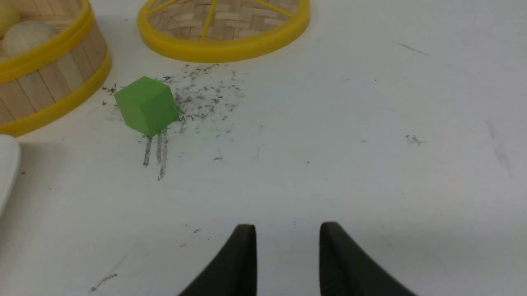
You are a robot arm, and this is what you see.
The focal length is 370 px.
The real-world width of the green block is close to 4.9 cm.
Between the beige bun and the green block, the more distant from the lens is the beige bun.
